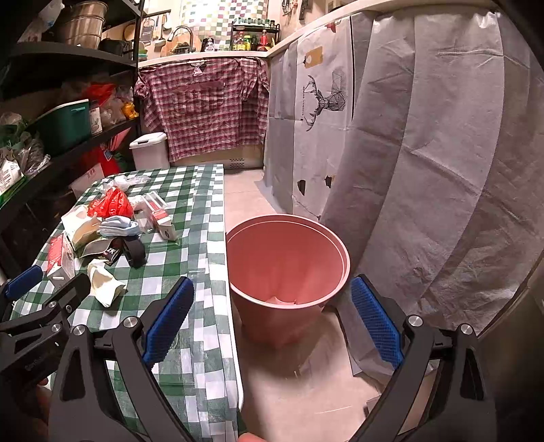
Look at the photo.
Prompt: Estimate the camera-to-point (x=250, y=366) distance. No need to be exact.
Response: I'd say 17 inches.

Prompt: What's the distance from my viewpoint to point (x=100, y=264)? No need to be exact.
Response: Depth: 11 inches.

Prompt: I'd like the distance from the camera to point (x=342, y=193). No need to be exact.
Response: Depth: 17 inches.

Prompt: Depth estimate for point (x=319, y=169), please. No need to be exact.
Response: Depth: 24 inches.

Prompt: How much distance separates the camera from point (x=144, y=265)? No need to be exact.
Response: Looks like 11 inches.

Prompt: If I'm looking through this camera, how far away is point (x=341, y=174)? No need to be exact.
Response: Roughly 16 inches.

